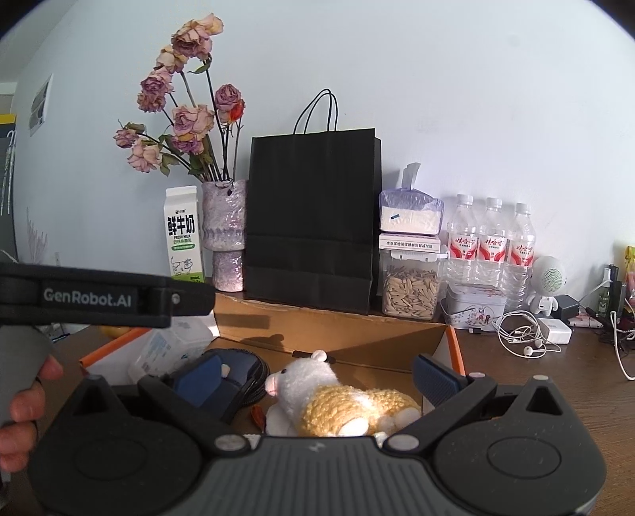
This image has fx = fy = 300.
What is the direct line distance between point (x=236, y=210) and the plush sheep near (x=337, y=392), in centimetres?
46.7 centimetres
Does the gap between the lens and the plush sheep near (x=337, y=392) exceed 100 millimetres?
Yes
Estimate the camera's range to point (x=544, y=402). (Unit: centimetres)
6.5 centimetres
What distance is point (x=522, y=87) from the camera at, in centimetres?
39.9 centimetres
